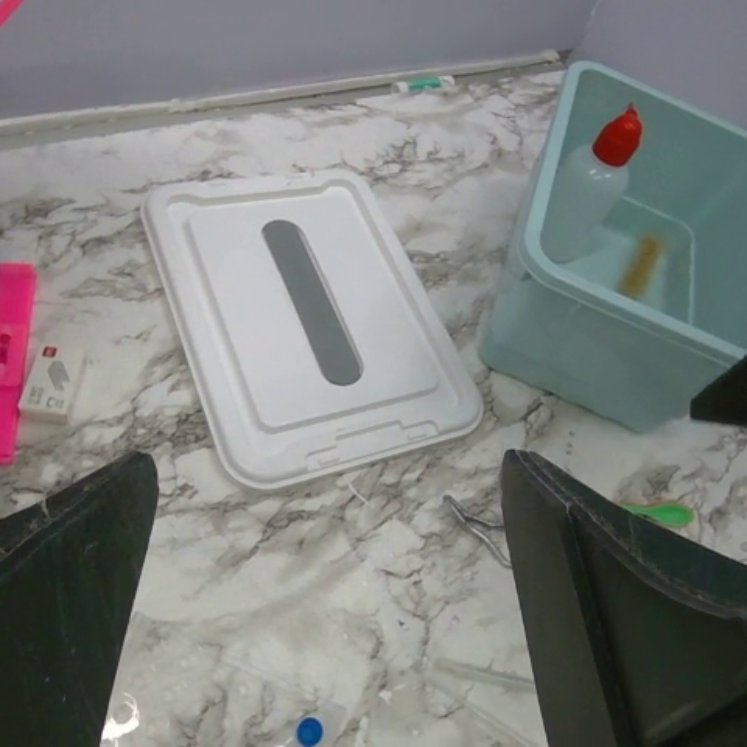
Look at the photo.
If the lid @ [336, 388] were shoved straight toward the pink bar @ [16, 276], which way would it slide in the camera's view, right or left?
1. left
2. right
1.

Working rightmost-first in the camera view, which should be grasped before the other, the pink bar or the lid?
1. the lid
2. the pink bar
1.

